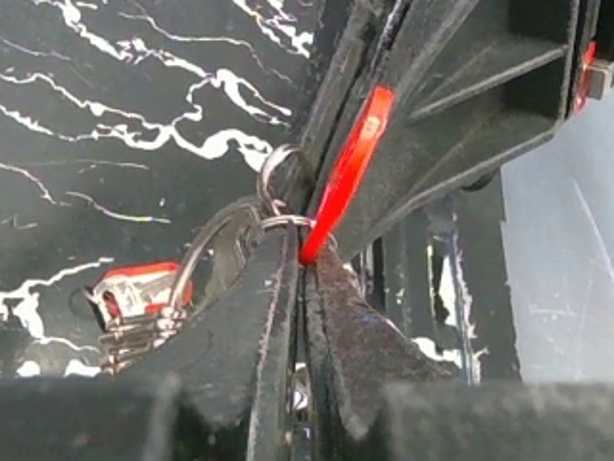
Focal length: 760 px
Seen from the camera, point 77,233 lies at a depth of 34.7 cm.
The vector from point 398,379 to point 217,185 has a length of 33.5 cm.
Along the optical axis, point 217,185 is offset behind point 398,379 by 32.7 cm.
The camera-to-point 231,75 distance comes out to 44.4 cm.
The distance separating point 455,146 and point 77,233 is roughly 21.7 cm.
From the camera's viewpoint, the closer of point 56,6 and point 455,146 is point 455,146.
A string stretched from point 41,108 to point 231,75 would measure 12.5 cm.
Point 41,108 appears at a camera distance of 35.6 cm.
